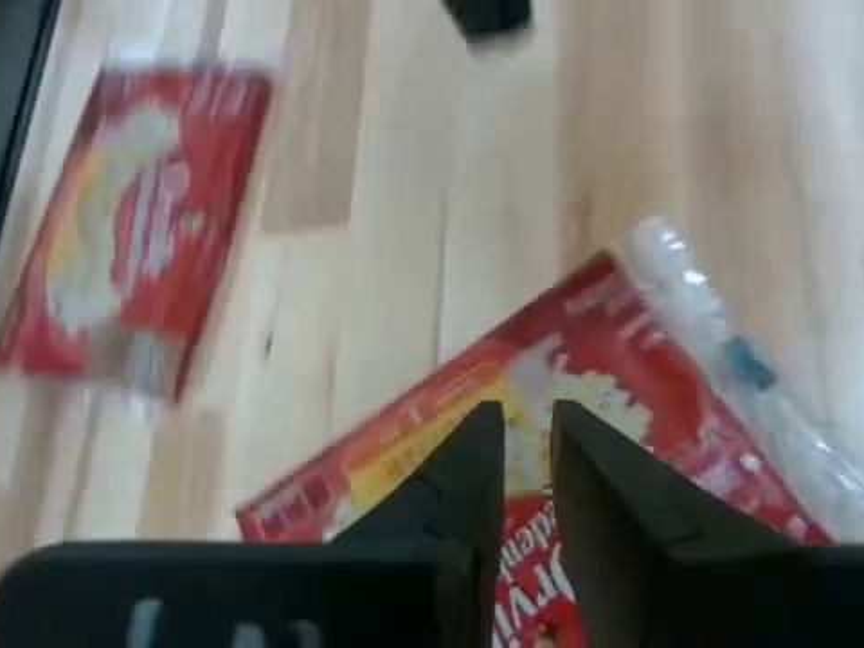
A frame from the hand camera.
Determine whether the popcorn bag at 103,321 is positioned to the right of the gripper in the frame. No.
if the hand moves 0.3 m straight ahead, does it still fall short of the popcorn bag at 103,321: No.
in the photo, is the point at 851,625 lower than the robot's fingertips Yes.
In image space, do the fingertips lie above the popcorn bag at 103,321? No.
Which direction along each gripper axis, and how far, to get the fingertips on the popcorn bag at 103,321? 0.172 m to the left, 0.032 m down and 0.143 m forward.
